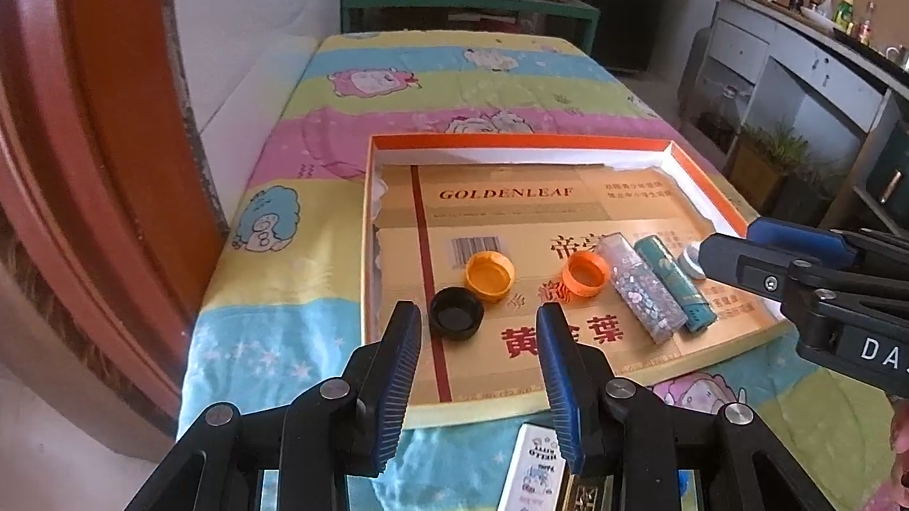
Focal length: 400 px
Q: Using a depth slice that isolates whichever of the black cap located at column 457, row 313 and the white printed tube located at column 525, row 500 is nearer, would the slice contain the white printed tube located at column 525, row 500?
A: yes
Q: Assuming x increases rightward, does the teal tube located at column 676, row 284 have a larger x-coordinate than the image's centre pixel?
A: yes
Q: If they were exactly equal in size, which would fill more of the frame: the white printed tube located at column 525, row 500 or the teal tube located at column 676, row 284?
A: the white printed tube
